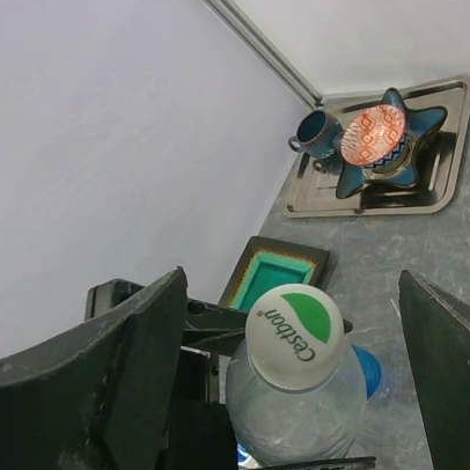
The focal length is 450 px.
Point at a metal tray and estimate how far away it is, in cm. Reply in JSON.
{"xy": [309, 198], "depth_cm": 85.5}
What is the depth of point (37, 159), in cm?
69.0
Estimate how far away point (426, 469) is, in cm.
50.8
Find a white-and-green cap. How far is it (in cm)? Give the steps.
Pixel: (294, 323)
Edge pixels: (287, 284), (302, 389)
Apparent span = sqrt((302 - 287)^2 + (389 - 284)^2) = 106 px
True span: about 3.3 cm
Depth = focal length * true span / apparent span = 450 * 3.3 / 106 = 14.0 cm
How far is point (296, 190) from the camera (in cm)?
89.3
